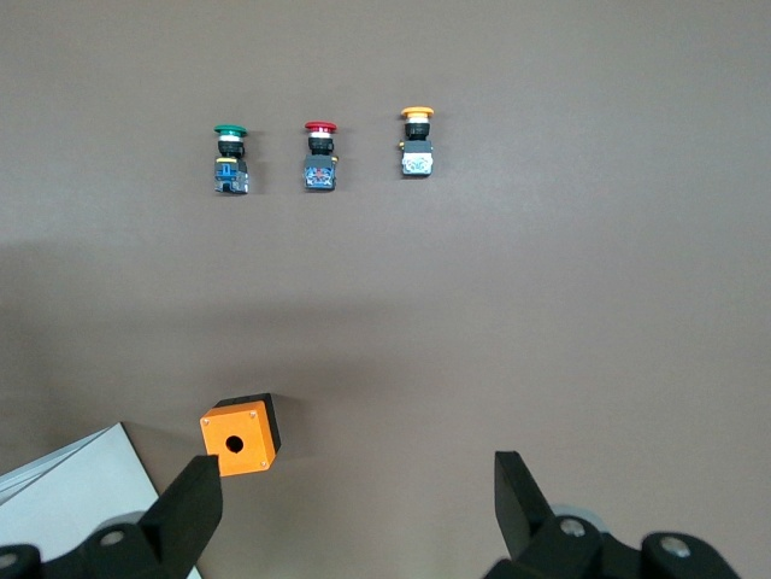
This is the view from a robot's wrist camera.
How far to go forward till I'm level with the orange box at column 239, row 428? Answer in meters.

Something like 0.387m.

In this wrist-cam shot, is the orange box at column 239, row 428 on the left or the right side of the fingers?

The orange box at column 239, row 428? left.

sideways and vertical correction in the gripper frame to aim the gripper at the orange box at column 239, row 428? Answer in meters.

Go 0.167m to the left and 0.153m down.

